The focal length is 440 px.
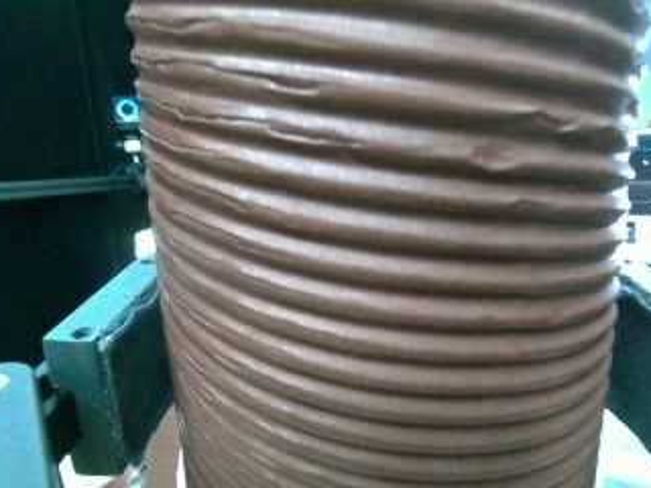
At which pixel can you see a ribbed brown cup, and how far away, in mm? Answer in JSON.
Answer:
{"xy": [391, 245], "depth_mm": 46}

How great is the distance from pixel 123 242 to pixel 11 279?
0.33 metres

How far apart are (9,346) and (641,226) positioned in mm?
1844

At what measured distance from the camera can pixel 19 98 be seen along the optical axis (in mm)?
1067

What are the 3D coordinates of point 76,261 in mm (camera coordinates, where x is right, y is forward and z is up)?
(-662, 1200, -46)

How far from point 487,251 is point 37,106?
52.25 inches

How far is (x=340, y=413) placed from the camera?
0.166 ft

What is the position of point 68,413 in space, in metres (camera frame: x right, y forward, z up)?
(-0.037, 0.066, -0.025)

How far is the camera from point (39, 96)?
1.11 m

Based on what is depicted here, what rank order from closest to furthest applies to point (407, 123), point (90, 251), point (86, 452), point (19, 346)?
point (407, 123), point (86, 452), point (19, 346), point (90, 251)

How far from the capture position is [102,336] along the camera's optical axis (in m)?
0.07

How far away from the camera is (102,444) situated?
68 mm

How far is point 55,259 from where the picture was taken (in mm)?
1148

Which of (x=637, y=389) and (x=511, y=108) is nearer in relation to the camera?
(x=511, y=108)

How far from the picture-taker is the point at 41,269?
3.664ft

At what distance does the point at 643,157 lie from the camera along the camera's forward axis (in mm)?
1595
